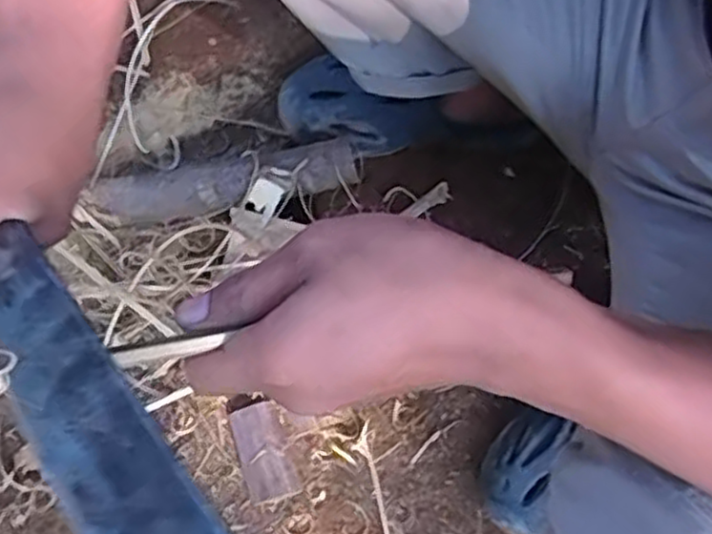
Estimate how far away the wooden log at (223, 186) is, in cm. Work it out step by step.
Endpoints: (99, 207), (355, 159)
Physical size ≈ 25.1 cm
Size in the image = √((355 - 99)² + (207 - 159)²) = 260 px
Focal length ≈ 720 px
Distance from the camera = focal length × physical size / size in the image = 720 × 25.1 / 260 = 69.5 cm
